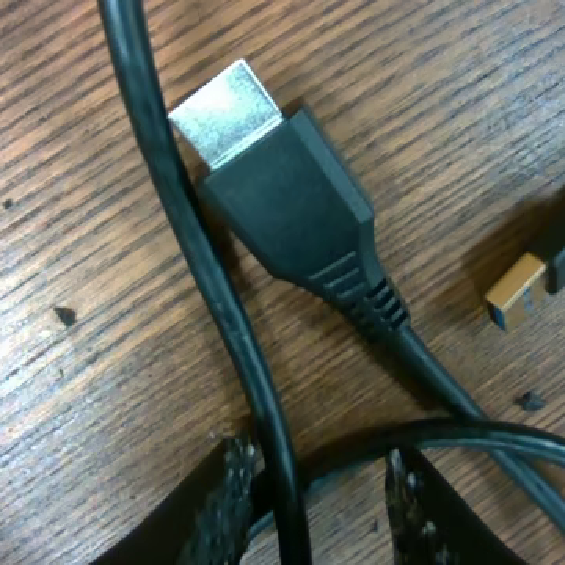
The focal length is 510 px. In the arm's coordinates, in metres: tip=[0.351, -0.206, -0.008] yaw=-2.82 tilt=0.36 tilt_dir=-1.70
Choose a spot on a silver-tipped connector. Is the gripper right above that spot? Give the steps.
Silver-tipped connector: pixel (226, 116)
Spot straight below the gripper: (314, 449)
Gap right in the image ≈ -0.016 m
Gap up in the image ≈ 0.060 m
Image right, in the arm's axes = (cos(yaw), sin(yaw)) = (cos(-2.82), sin(-2.82)) = (-0.949, -0.316)
Image up, in the arm's axes = (-sin(yaw), cos(yaw)) = (0.316, -0.949)
Move = gap right × image right + gap up × image up = -0.016 × (-0.949, -0.316) + 0.060 × (0.316, -0.949) = (0.034, -0.052) m
Goal = tip + move = (0.351, -0.206) + (0.034, -0.052) = (0.385, -0.258) m
Distance to move = √(0.034² + (-0.052)²) = 0.062 m
Lined up (within 0.02 m)? 0.062 ≥ 0.02, so no
